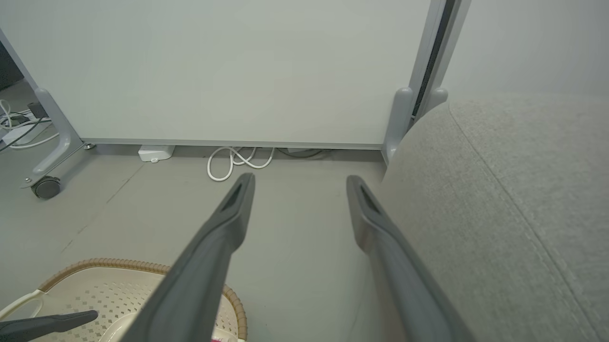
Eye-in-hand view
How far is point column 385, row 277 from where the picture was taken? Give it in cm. ~6.6 centimetres
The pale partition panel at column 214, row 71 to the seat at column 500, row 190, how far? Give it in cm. ~57.1 centimetres
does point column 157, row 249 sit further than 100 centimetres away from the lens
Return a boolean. false
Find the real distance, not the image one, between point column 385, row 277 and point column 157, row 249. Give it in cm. ~57.4 centimetres
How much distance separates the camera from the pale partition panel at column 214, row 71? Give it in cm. ~54.2 centimetres
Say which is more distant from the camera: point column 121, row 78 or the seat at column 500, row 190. point column 121, row 78
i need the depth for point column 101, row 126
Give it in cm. ~66.8 centimetres
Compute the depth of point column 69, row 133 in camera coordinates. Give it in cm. ~67.4 centimetres
